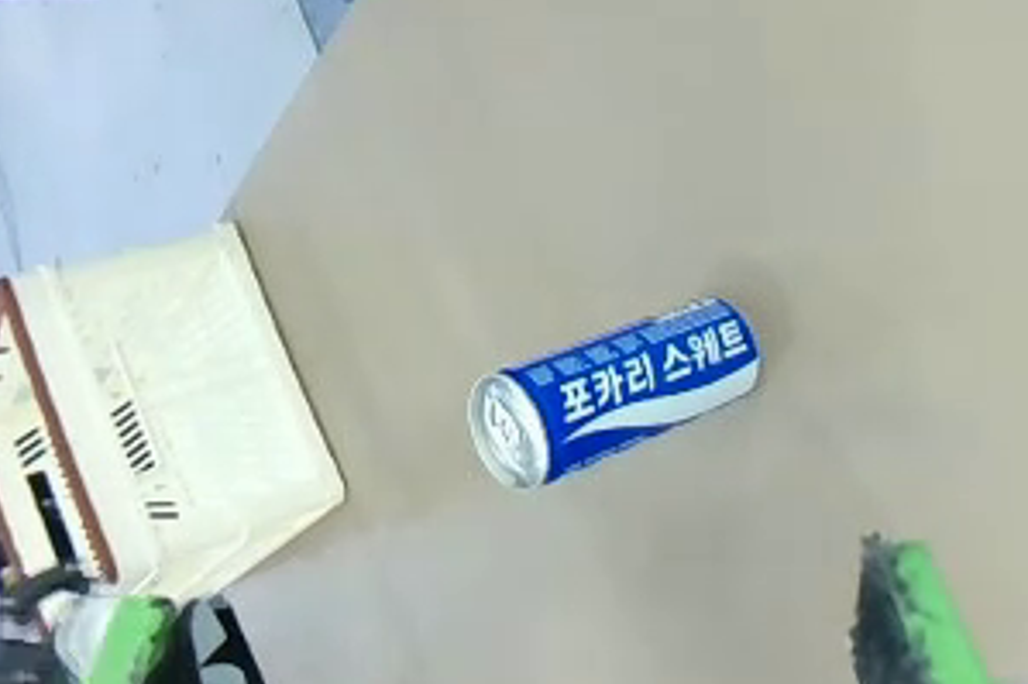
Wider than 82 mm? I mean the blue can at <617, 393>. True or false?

false

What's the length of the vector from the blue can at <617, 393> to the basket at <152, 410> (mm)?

Around 509 mm.

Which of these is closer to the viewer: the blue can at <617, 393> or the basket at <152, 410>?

The blue can is nearer the lens.

